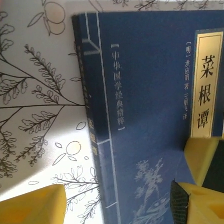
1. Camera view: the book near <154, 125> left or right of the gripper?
right
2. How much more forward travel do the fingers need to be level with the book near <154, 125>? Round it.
5 cm
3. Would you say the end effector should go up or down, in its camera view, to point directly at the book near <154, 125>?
up
